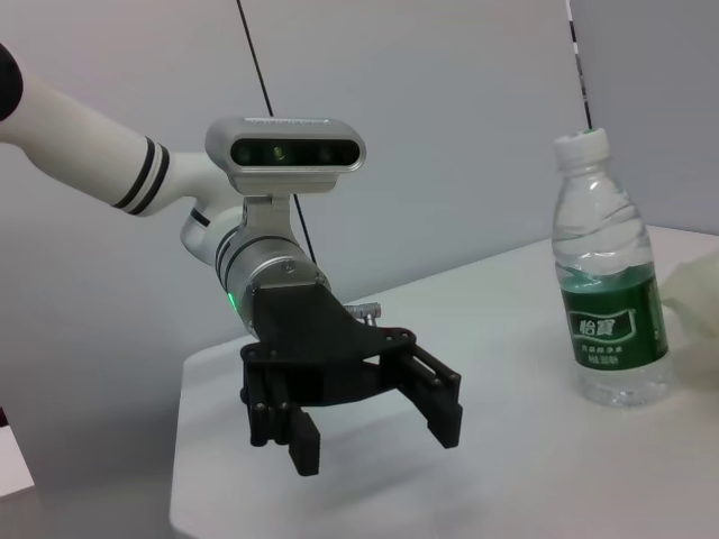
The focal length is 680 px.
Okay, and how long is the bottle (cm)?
The real-world length of the bottle comes to approximately 17.7 cm.

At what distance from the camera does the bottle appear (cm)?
The camera is separated from the bottle by 42.3 cm.

